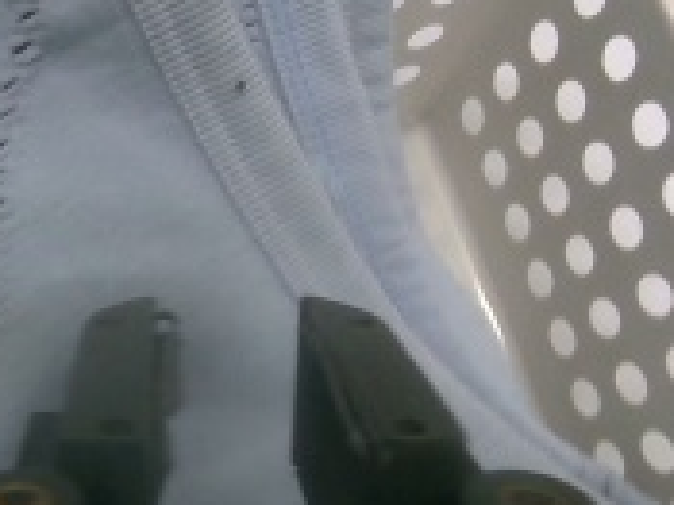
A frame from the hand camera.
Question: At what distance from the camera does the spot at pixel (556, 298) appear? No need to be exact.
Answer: 8 inches

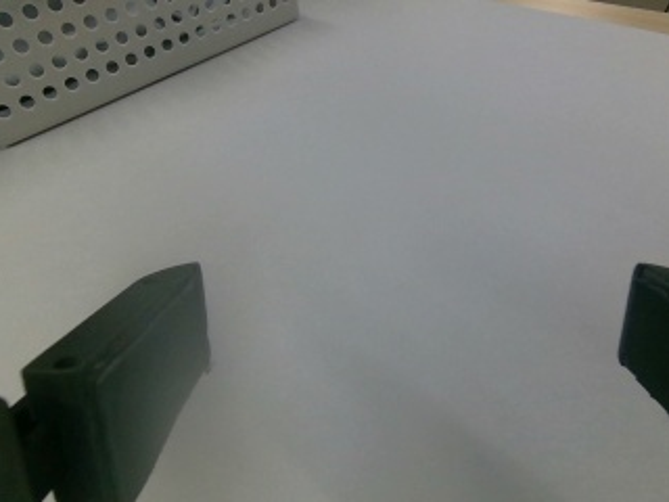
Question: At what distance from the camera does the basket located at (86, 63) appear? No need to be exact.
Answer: 13 inches

